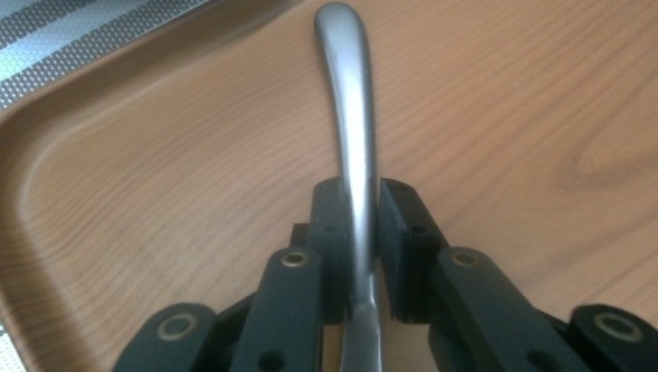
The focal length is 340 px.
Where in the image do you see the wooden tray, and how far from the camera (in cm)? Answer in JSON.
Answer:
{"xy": [498, 101], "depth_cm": 12.8}

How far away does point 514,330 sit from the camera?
52mm

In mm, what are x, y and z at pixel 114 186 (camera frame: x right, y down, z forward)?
(-72, 0, 112)

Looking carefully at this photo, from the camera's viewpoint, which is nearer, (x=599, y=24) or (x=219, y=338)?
(x=219, y=338)

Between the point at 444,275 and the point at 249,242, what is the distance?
0.07 m

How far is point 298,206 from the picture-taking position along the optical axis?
0.11 meters

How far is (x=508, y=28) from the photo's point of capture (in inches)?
5.32

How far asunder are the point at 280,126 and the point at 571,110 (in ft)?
0.37

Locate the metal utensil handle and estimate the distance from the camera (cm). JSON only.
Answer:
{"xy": [353, 126], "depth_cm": 10.3}

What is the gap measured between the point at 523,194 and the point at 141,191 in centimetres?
13.3

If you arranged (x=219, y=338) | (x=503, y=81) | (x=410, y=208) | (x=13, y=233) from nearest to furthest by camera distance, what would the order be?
1. (x=219, y=338)
2. (x=410, y=208)
3. (x=13, y=233)
4. (x=503, y=81)

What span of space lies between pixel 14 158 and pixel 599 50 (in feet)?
0.72

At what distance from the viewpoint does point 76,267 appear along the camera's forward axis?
10.6cm

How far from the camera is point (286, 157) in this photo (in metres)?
0.12

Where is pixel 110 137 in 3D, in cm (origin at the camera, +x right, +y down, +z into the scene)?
(-7.5, -1.7, 11.5)

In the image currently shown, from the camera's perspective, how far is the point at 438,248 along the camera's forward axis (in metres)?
0.07

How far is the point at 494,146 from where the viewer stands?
12.3cm

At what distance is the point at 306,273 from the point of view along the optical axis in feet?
0.22

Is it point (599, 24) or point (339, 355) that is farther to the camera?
point (599, 24)
